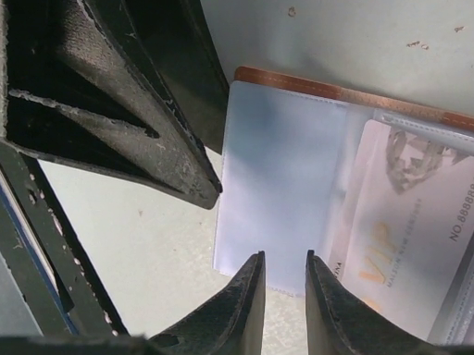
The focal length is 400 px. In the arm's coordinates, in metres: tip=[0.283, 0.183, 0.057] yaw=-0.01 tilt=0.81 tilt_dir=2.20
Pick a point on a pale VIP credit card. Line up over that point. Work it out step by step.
Pale VIP credit card: pixel (417, 201)
Where the gripper would land: (330, 234)
Error right in the picture ≈ 0.041 m
Error up in the picture ≈ 0.024 m
Picture right, in the arm's axes = (cos(yaw), sin(yaw)) = (cos(-0.01), sin(-0.01)) = (1.000, -0.010)
Picture up, in the arm's axes = (-sin(yaw), cos(yaw)) = (0.010, 1.000)
Move = error right × picture right + error up × picture up = 0.041 × (1.000, -0.010) + 0.024 × (0.010, 1.000) = (0.041, 0.024) m
Target = tip + move = (0.283, 0.183) + (0.041, 0.024) = (0.324, 0.207) m
Length of the move = √(0.041² + 0.024²) = 0.048 m
Lined up before moving (within 0.02 m)? 0.048 ≥ 0.02, so no
